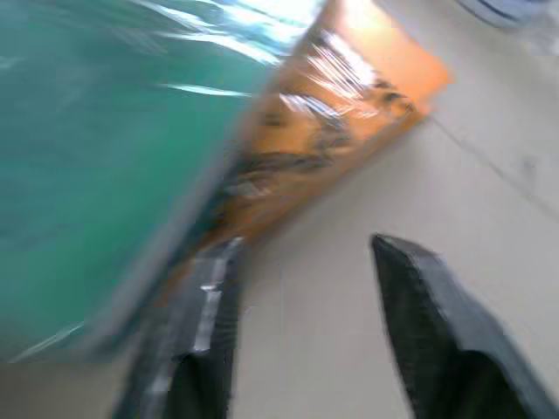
From this vantage point, how far off is the surface at (336,101)? Roughly is fine.
Answer:
about 17 cm
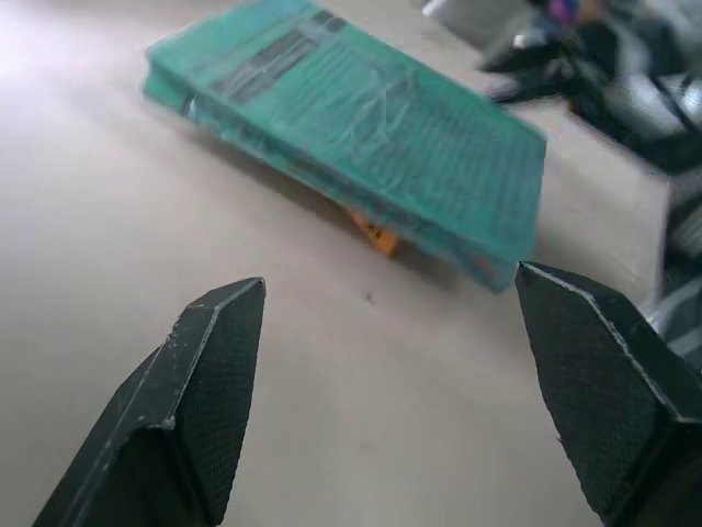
From this vantage point, how far off is the surface at (361,205)? Roughly is fine.
Answer:
about 25 cm
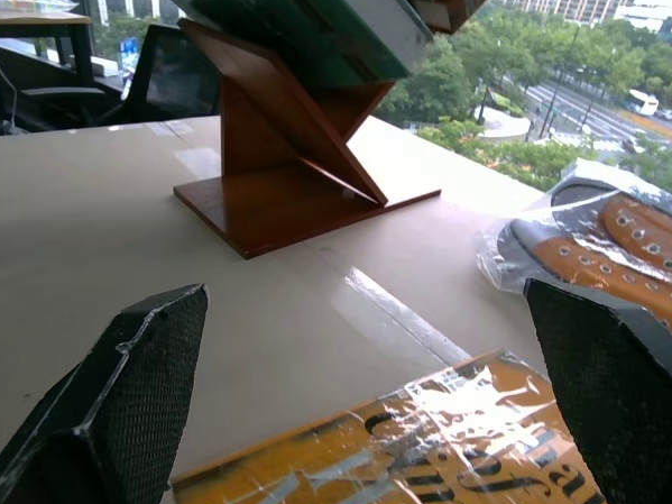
From this vantage point, how far off is the surface at (76,392)? Roughly is fine.
Answer:
about 6 cm
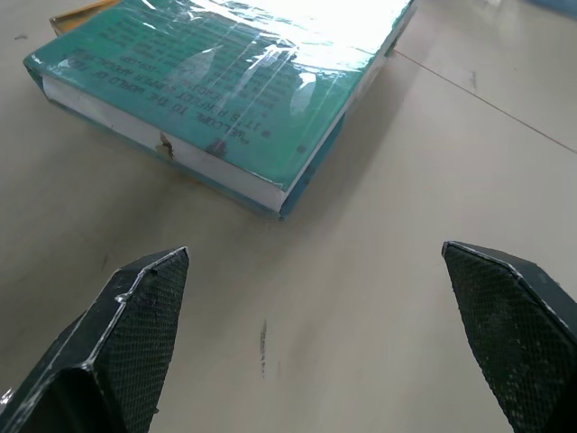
From this vantage point, how far off is the surface at (41,59)? Roughly is fine.
Answer:
about 19 cm
